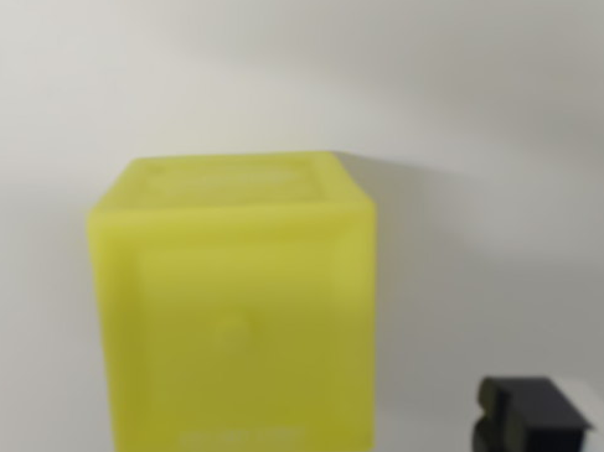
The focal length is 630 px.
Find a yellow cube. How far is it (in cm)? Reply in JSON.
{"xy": [235, 259], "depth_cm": 12.2}
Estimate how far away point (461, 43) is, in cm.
15.7
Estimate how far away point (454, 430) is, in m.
0.19
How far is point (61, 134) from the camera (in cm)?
16.6
